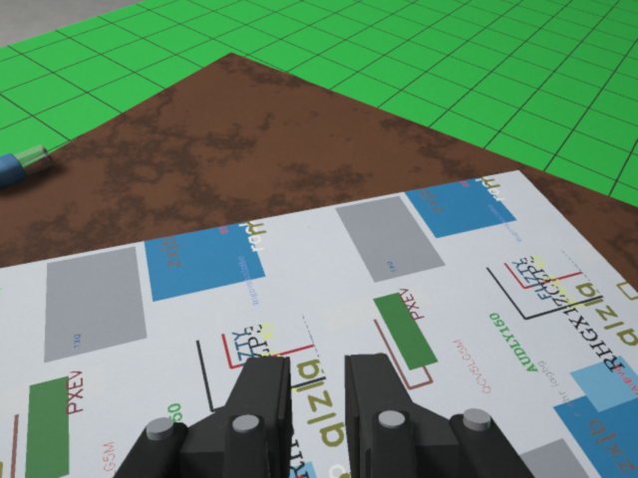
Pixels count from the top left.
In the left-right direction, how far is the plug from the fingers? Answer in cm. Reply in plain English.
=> Probably 15.0 centimetres to the left.
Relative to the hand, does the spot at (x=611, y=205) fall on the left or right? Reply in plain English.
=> Confirmed: right.
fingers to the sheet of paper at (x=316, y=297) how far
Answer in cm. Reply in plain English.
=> Around 9.8 centimetres to the sheet of paper.
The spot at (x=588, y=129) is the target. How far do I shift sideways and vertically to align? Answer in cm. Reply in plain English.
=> Shift 18.8 centimetres to the right and 6.4 centimetres up.
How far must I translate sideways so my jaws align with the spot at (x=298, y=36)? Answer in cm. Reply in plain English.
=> It's 1.2 centimetres to the left.
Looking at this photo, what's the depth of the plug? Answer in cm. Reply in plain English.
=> The plug sits about 25.0 centimetres away.
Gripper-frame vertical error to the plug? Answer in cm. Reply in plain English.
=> Offset is 4.6 centimetres up.
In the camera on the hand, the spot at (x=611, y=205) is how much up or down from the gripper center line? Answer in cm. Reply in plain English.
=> Target offset 2.2 centimetres up.
